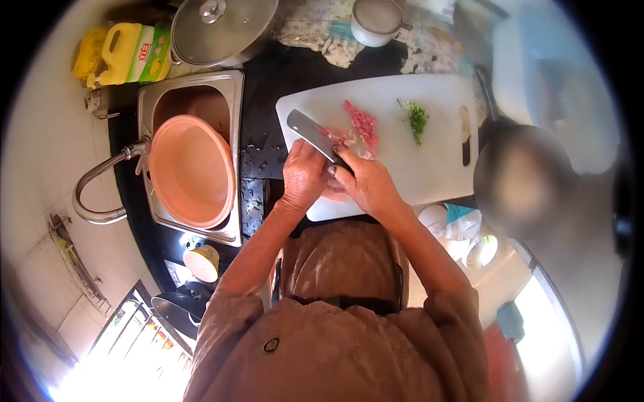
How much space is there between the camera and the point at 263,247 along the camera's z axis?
1.132 ft

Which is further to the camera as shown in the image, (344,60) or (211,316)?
(344,60)

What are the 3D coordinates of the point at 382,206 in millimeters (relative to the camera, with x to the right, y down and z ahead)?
(102, -2, 298)

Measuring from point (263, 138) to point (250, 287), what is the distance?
309 mm

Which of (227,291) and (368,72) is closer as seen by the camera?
(227,291)

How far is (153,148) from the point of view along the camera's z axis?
45.7cm

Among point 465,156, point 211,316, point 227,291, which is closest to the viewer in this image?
point 211,316

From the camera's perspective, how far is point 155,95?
1.250ft

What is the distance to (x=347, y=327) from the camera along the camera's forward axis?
22.9 cm

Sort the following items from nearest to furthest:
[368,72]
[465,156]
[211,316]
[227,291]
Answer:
[211,316] → [227,291] → [368,72] → [465,156]

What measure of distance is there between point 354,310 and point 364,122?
0.337 metres

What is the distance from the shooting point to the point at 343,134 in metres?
0.391

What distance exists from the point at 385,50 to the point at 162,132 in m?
0.596

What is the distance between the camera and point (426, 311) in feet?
0.864

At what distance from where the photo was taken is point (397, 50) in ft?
0.989

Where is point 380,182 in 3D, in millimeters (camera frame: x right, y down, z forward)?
(99, -39, 298)

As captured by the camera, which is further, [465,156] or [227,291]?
[465,156]

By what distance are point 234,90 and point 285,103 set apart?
0.410 feet

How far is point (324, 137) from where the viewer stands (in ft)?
1.214

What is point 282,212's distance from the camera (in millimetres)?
371

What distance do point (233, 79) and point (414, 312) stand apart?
57.4 cm

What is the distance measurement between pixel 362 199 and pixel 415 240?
10.4 cm

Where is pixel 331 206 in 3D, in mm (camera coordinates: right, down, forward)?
(41, -4, 476)
